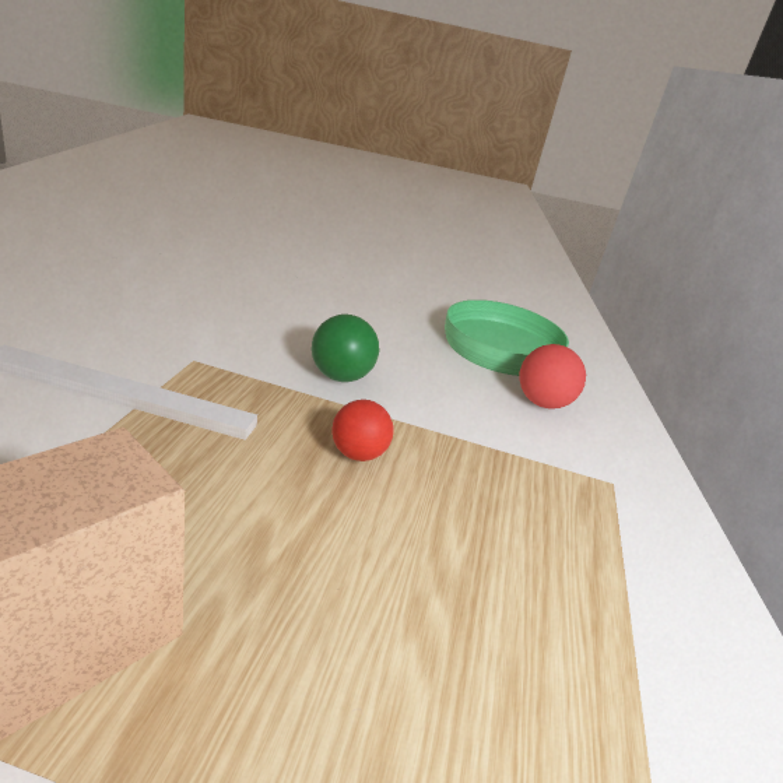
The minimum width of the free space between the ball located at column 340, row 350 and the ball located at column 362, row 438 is 5.9 cm.
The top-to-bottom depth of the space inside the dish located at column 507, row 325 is 2.1 cm.
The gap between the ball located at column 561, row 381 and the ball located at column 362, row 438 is 15.1 cm.
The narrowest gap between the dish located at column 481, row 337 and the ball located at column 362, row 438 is 17.7 cm.
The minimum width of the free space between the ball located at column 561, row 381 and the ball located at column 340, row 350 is 12.7 cm.
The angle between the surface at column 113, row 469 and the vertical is 90°.
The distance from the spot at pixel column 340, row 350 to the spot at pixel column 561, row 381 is 18.6 cm.
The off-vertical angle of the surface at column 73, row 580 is 0°.
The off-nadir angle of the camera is 60°.
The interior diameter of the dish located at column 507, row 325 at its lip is 12.3 cm.
